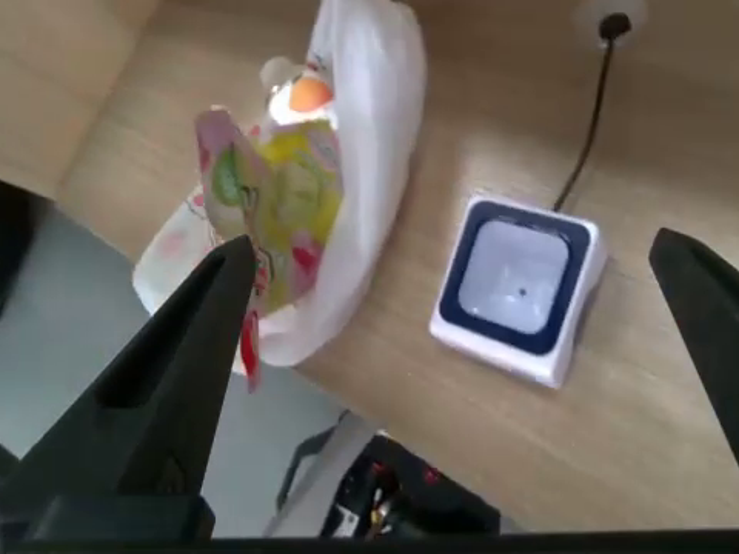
### I'm wondering how far the surface at x=494, y=383 is from the bag at x=336, y=183. No need to be exact.
about 20 centimeters

### I'm wondering how far the surface at x=299, y=234 is from the surface at x=438, y=88. No need to be exact.
about 19 centimeters

### I'm wondering how far the surface at x=591, y=493 is from the surface at x=615, y=447. No need to be exact.
about 3 centimeters

### I'm wondering how far the surface at x=159, y=197 is from the surface at x=607, y=451. No need to be exact.
about 51 centimeters

### Which is at a greater distance from the camera, the surface at x=159, y=197 or the bag at x=336, y=183?
the surface at x=159, y=197

### Report the depth value at the surface at x=615, y=447. No need to be exact.
about 32 centimeters

### What is the depth value of the surface at x=299, y=234? No need to be exact.
about 38 centimeters

